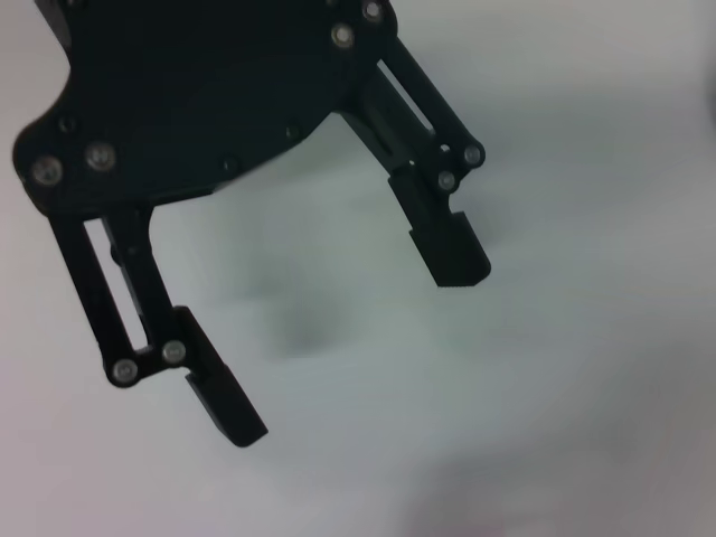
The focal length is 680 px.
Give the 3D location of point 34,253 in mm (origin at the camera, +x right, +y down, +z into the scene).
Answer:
(-111, -6, 229)

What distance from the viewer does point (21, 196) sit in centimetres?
23.9

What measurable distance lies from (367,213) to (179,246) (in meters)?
0.065

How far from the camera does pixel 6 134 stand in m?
0.250

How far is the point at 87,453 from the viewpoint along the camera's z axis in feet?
0.661

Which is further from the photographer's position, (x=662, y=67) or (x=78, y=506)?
(x=662, y=67)

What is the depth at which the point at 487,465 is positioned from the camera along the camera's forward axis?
19.8 centimetres

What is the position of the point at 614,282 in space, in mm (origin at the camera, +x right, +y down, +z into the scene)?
(81, 3, 222)

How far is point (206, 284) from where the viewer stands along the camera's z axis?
22.3 centimetres

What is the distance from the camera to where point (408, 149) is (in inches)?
6.07

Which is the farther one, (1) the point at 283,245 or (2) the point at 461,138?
(1) the point at 283,245

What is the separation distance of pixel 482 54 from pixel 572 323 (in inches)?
4.42

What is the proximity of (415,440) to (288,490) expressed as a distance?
0.130 feet

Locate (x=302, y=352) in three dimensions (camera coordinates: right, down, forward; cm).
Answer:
(-2.0, 2.5, 21.3)

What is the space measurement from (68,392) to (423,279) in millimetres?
116

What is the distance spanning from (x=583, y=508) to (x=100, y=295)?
0.142m

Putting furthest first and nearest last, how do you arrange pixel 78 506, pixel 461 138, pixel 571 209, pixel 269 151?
pixel 571 209
pixel 78 506
pixel 461 138
pixel 269 151

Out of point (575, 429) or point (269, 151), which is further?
point (575, 429)

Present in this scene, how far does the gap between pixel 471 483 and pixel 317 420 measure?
1.91 inches

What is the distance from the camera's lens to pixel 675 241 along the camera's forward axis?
227 millimetres

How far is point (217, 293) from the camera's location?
22.2 centimetres

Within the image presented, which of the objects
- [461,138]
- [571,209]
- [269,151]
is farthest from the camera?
[571,209]

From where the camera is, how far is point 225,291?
22.2 cm
